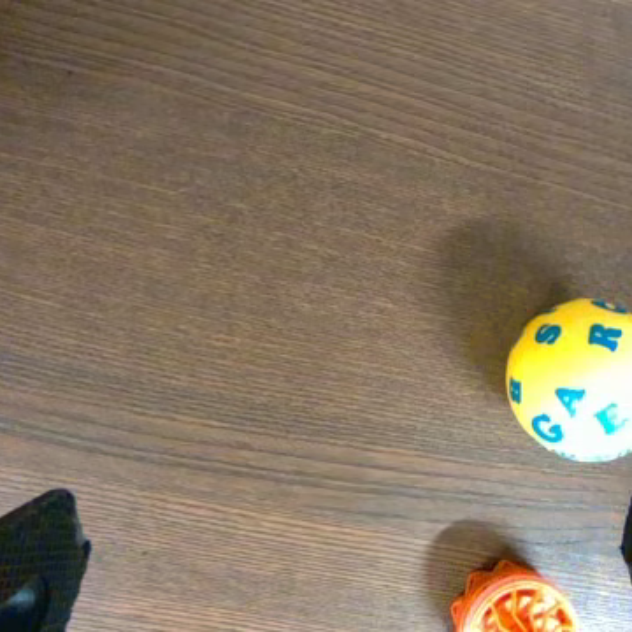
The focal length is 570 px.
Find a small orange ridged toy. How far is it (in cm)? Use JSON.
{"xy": [511, 603], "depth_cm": 24.1}
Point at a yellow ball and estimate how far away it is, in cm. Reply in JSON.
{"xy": [590, 371], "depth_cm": 21.1}
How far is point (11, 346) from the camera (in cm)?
24.3
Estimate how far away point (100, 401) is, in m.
0.25
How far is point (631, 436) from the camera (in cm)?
21.4
